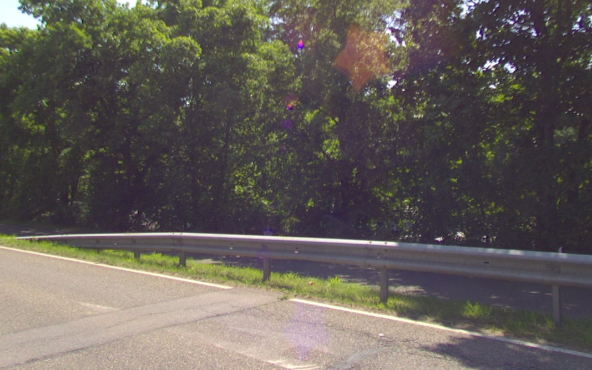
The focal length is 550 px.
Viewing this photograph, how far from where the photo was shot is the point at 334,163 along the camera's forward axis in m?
14.4

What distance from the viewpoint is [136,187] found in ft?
65.3

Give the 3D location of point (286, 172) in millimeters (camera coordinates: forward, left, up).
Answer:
(15447, 292, 329)

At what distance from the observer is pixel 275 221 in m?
16.2

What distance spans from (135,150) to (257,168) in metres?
4.93

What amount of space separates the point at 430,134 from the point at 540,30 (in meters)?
3.14

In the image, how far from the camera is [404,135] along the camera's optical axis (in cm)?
1309

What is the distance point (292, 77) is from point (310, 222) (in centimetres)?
382

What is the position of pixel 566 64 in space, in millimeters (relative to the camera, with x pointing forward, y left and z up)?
(9950, -4777, 2083)

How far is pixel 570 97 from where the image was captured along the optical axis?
10.4 metres

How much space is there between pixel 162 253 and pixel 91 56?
39.1 ft

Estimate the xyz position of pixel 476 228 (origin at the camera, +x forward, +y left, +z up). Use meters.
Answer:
(11.77, -3.77, -0.88)

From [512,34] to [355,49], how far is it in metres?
4.16

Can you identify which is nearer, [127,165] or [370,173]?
[370,173]

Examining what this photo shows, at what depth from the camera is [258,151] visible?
15.2 metres

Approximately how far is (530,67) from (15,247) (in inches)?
449

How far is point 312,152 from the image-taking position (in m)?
14.7

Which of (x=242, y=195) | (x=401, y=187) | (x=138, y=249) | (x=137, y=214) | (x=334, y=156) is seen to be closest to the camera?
(x=138, y=249)

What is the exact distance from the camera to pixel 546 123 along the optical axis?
11.4 metres

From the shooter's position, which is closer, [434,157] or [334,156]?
[434,157]

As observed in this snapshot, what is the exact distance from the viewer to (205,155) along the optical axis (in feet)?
58.9

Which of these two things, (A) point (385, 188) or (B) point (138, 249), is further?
(A) point (385, 188)

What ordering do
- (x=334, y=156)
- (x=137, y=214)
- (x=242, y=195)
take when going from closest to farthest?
(x=334, y=156) < (x=242, y=195) < (x=137, y=214)
